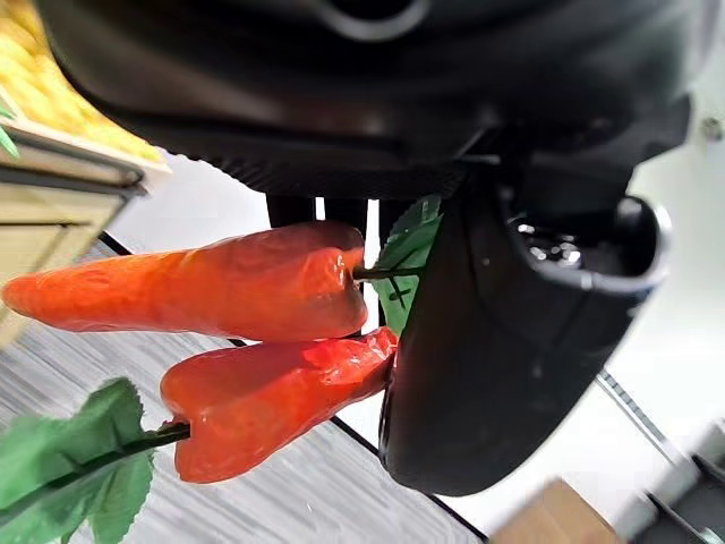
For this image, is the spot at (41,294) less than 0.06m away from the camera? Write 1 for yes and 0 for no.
0
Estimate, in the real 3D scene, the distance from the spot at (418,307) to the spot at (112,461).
0.076m
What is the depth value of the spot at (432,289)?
0.063m
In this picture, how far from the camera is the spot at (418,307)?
0.068m
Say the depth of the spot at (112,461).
0.077m
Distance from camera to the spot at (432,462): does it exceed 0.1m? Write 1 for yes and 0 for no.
0
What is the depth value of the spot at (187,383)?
0.085m
